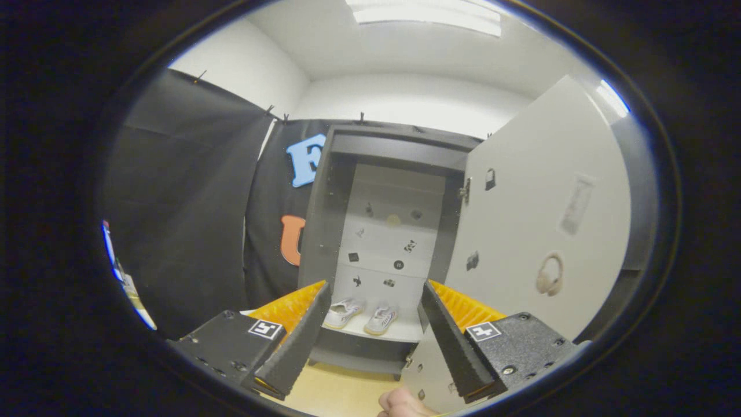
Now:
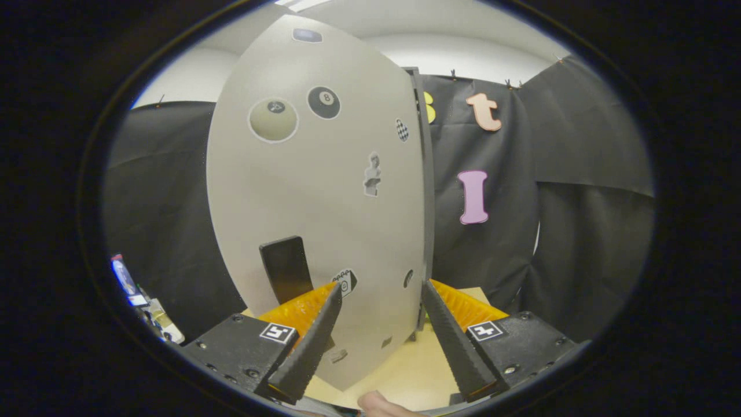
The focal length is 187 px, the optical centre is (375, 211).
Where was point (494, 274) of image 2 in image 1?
hidden
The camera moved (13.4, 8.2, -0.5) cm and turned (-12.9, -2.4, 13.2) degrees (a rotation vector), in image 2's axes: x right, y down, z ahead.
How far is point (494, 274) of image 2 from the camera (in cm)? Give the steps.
Match in image 1: hidden, so can't triangulate
Depth by eye: about 92.9 cm
